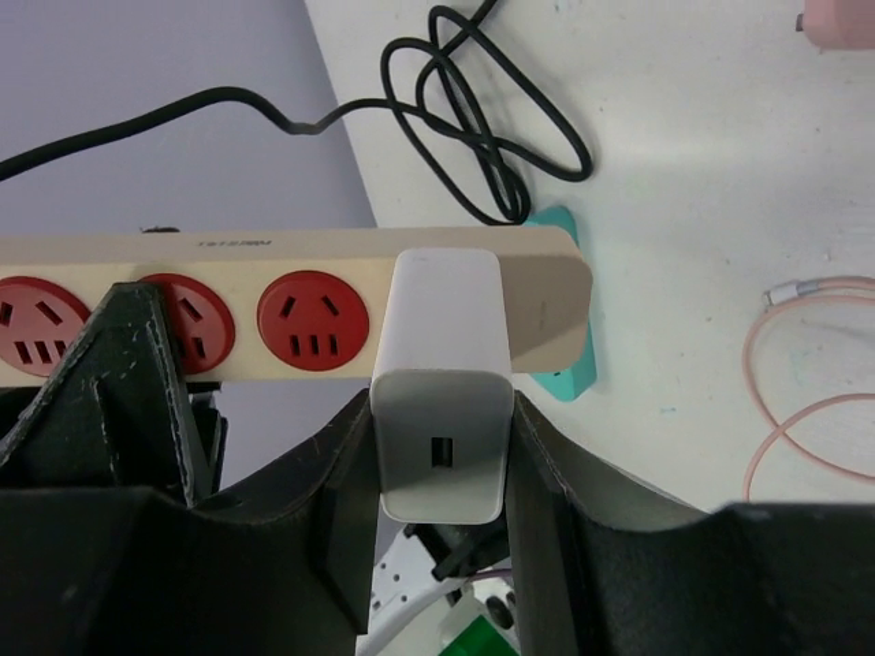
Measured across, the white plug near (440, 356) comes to 3.0cm.
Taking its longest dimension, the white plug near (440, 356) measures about 7.6cm.
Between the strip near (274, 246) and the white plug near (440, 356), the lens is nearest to the white plug.
